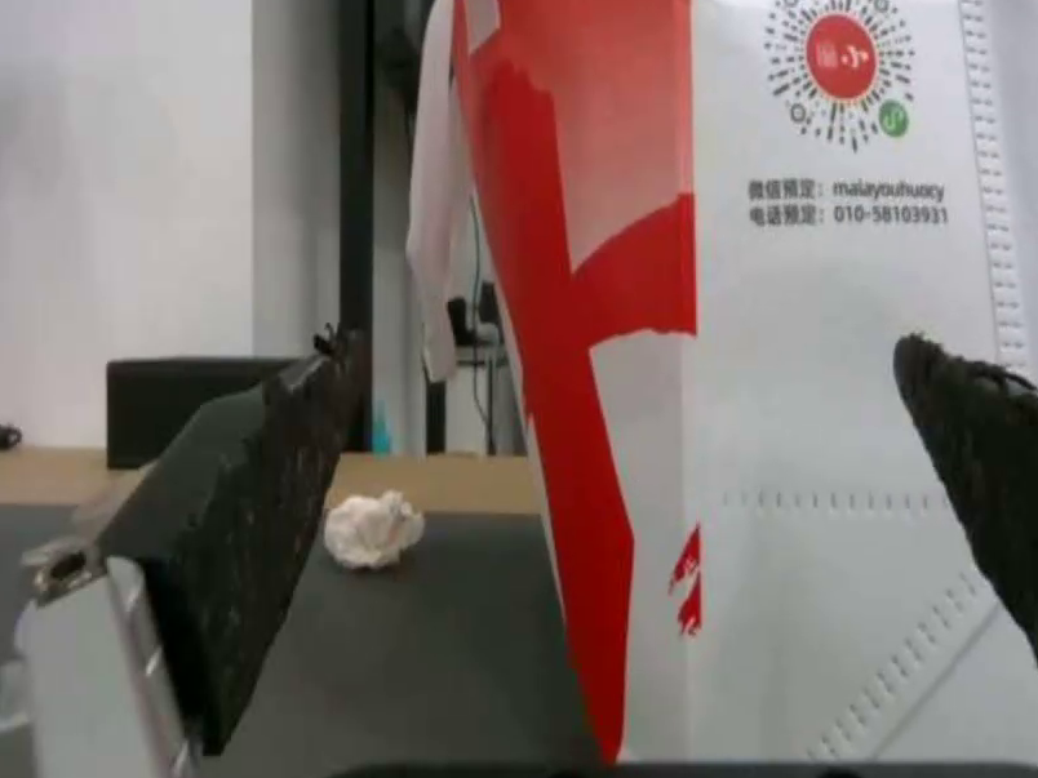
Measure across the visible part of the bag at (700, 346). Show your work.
Actual span: about 15.8 cm
Edges: (517, 375), (1020, 298)
Span in the image = sqrt((1020 - 517)^2 + (375 - 298)^2) = 509 px
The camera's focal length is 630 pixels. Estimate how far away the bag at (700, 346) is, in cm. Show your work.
Depth = focal length * actual span / span in the image = 630 * 15.8 / 509 = 19.6 cm
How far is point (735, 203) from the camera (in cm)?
18.5
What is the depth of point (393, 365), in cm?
119.6
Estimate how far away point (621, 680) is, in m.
0.188
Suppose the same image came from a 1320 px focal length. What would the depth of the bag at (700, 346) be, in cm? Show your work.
Depth = focal length * actual span / span in the image = 1320 * 15.8 / 509 = 41.0 cm
